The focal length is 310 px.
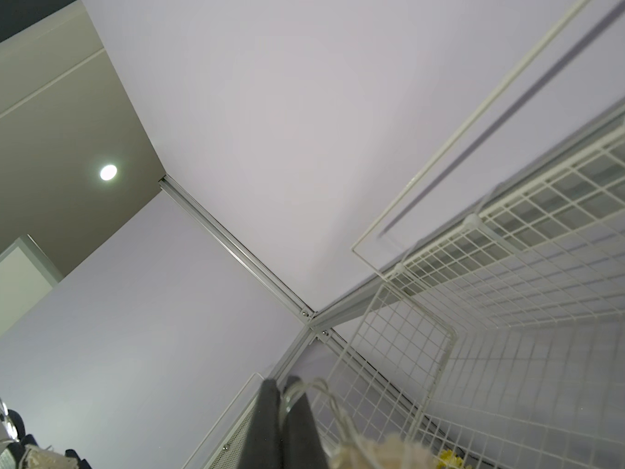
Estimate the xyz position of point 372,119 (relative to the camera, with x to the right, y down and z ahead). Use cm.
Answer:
(4.2, -7.9, 22.9)

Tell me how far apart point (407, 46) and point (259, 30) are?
0.12m

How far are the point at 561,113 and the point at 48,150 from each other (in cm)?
211.8

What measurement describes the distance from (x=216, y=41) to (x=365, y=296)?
12.30 inches

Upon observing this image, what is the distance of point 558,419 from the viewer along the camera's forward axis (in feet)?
1.25

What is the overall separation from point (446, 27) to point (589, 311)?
21.4cm

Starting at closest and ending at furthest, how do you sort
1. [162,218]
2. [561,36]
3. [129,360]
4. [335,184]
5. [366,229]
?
[561,36]
[335,184]
[366,229]
[129,360]
[162,218]

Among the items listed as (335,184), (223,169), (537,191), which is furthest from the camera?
(223,169)

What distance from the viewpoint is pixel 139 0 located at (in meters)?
0.30

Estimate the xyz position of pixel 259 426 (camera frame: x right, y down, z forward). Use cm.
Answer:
(-1.3, 4.2, 7.4)

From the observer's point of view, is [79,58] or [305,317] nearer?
[305,317]

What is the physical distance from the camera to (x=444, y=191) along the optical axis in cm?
23.9

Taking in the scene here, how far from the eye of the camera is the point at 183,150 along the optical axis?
0.57 m

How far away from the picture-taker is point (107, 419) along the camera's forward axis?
0.65m

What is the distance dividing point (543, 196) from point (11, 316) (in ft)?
3.84

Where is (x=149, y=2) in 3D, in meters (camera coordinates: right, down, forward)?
(-0.173, -0.228, 0.298)

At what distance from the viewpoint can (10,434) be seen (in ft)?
0.75

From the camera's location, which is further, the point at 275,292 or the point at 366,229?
the point at 275,292

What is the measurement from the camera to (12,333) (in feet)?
2.17

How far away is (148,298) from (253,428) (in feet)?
2.56

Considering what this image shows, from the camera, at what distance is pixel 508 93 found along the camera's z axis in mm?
165

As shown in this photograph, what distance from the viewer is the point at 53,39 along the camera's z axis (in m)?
1.27

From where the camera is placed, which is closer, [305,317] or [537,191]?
[537,191]
